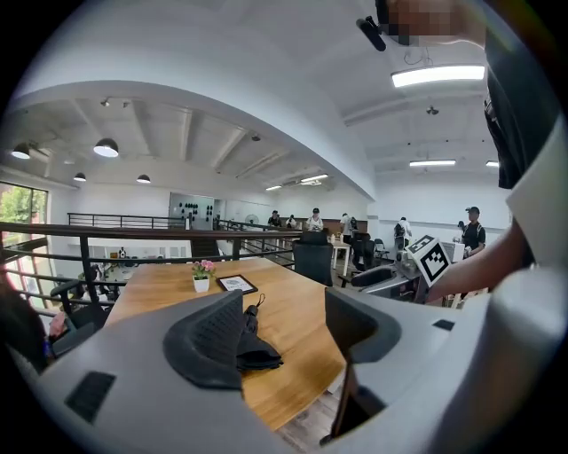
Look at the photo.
> What is the distance between the camera and the spot at pixel (209, 259)?
a) 51.8 centimeters b) 200.2 centimeters c) 101.9 centimeters
c
> What is the distance between the camera and the spot at pixel (394, 159)?
a) 650.0 centimeters b) 303.8 centimeters
b
> What is the distance between the camera and the spot at pixel (321, 143)?
a) 105.1 centimeters b) 328.5 centimeters c) 185.8 centimeters d) 580.8 centimeters
c
> What is the distance between the camera and the spot at pixel (233, 329)?
a) 15.0 centimeters b) 7.1 centimeters c) 31.8 centimeters
b
> What is the distance between the camera and the spot at pixel (320, 332)?
a) 93.8 centimeters b) 58.7 centimeters c) 149.9 centimeters d) 36.8 centimeters
d
> What is the distance between the camera and the spot at pixel (300, 289)?
a) 9.3 centimeters b) 67.9 centimeters c) 18.0 centimeters d) 35.0 centimeters
b
